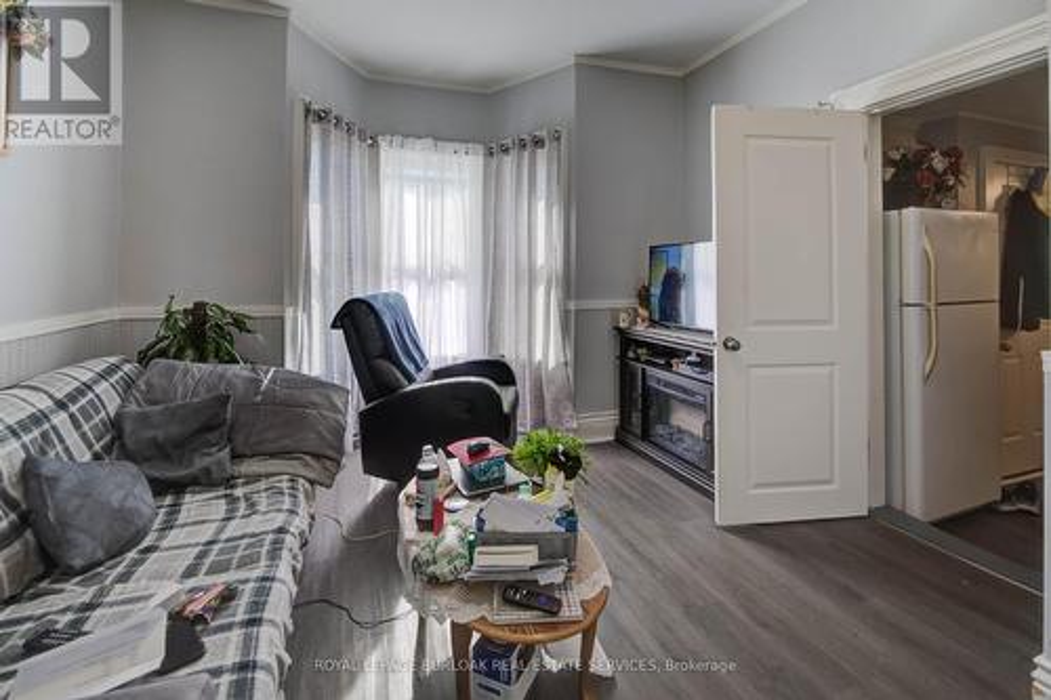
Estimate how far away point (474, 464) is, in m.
1.777
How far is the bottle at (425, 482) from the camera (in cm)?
158.0
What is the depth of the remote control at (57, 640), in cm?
108.9
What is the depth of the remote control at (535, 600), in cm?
123.7
